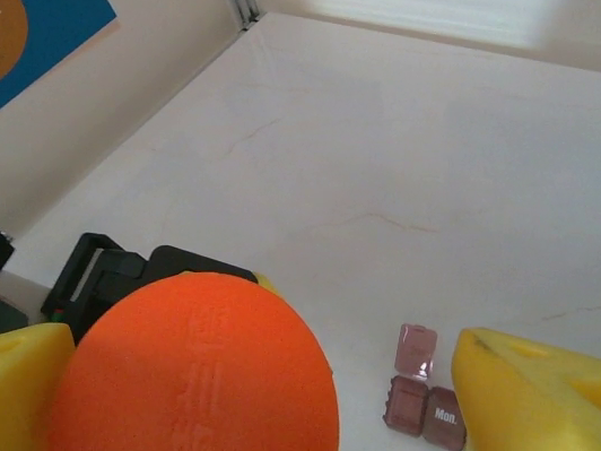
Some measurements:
- How far forward along the gripper's pointing direction does the containers seen at (425, 405) sit relative to the gripper's fingertips (centimeters)? Just the number.
= 15.6
- How far left or right of the fingertips is the containers seen at (425, 405) (centimeters)? Just the number. Count left as positive.
= -12.4
- Looking at this photo, what's the depth of the orange cap seen at (192, 370) (centimeters)? Just the number.
= 7.4
- How far up or down in the gripper frame must the TCP shift to be aligned with the containers seen at (425, 405) (centimeters)? Just the number. Count down as positive.
= 22.4
